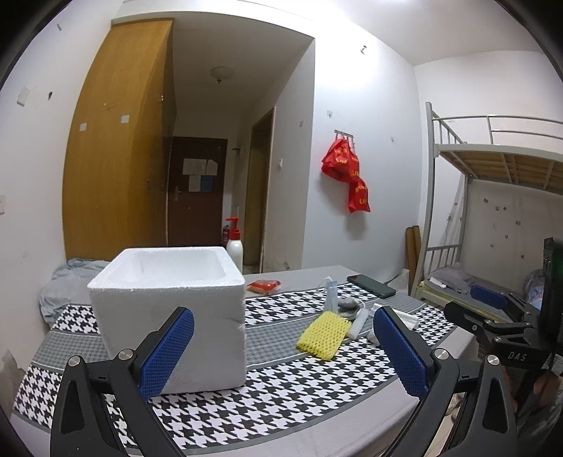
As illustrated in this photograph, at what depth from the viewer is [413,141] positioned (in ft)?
6.528

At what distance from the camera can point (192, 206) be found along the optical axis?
144.01 inches

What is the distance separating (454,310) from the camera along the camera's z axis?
142 mm

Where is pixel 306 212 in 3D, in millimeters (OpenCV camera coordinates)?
(176, -239, 1604)

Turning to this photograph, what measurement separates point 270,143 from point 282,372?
7.635 ft

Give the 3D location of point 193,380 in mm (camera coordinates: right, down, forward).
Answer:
(-114, 171, 218)

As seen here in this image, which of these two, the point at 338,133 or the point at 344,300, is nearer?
the point at 344,300

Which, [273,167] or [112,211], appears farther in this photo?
[273,167]

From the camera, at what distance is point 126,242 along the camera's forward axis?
1.197m

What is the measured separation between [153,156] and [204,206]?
1.901 metres

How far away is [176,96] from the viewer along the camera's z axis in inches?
99.23

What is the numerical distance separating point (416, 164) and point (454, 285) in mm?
1513

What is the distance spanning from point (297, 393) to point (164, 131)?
3.010 m

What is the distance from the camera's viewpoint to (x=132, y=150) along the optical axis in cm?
108.5

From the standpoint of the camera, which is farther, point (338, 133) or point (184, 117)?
point (184, 117)

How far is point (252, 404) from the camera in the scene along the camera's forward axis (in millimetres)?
222

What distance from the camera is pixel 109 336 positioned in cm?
16.5
